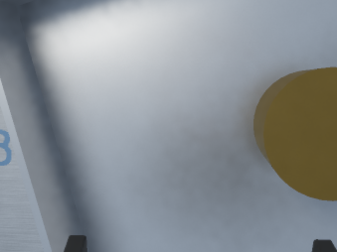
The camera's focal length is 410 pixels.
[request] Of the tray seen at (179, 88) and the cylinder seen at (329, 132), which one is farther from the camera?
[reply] tray
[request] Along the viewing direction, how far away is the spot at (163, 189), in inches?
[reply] 8.8
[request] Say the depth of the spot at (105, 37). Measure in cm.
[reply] 21.7
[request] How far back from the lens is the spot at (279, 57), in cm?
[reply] 21.0
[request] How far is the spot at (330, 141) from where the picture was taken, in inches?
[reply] 6.8
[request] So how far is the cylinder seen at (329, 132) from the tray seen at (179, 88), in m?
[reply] 0.078
